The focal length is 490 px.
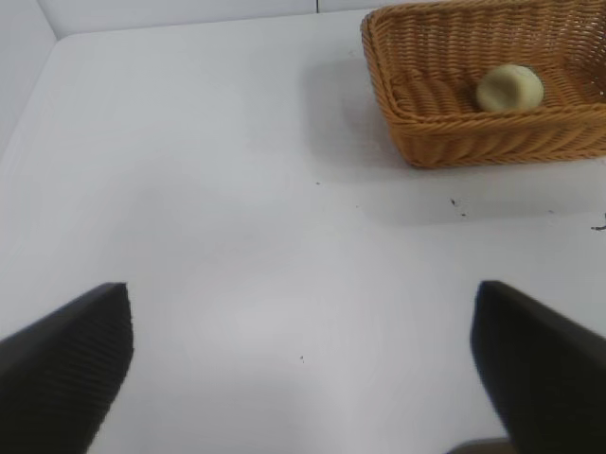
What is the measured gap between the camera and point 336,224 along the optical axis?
0.410m

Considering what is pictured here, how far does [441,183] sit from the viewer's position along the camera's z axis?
1.423ft

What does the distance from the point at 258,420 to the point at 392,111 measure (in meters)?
0.244

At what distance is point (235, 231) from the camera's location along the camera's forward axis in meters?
0.408

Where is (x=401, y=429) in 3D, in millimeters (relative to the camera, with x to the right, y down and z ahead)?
(59, 138, 314)

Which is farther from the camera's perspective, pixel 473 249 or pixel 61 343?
pixel 473 249

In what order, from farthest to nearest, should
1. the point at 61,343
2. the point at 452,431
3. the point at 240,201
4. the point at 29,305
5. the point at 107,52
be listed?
the point at 107,52 > the point at 240,201 > the point at 29,305 > the point at 452,431 > the point at 61,343

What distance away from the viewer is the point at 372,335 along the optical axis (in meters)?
0.350

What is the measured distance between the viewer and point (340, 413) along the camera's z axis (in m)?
0.320

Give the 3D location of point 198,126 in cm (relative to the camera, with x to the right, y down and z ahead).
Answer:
(-11.1, -8.8, 49.0)

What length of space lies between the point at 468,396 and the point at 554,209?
0.183 m

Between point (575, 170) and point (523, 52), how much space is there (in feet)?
0.482

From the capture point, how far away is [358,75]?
1.755 feet

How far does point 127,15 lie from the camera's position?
596mm

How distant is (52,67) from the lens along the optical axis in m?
0.561

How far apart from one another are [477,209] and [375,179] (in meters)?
0.091

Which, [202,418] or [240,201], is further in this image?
[240,201]

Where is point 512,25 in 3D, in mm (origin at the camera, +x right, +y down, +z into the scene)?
(201, -188, 487)

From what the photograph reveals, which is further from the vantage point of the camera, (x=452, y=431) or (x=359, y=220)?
(x=359, y=220)

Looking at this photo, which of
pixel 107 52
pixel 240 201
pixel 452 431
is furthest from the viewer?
pixel 107 52

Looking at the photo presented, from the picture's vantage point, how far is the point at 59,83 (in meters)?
0.541

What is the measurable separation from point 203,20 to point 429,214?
0.389 m

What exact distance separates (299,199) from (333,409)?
179 millimetres
